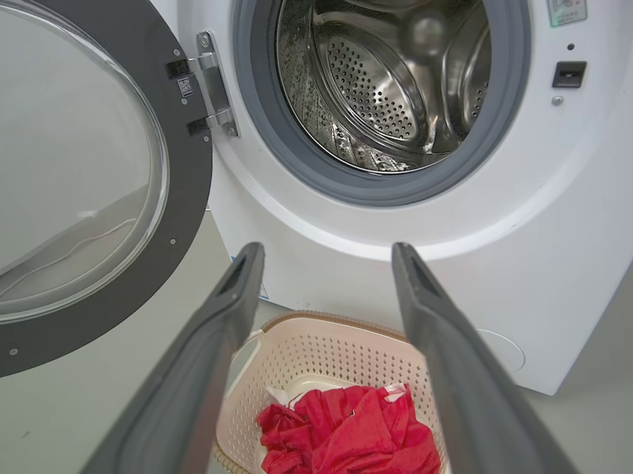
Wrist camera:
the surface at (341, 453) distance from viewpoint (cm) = 40.6
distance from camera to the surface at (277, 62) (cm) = 46.8
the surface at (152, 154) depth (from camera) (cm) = 41.4
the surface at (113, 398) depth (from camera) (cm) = 63.4
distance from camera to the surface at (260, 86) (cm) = 44.4
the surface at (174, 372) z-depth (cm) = 6.9
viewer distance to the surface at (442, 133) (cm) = 72.7
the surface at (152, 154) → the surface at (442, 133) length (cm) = 59.5
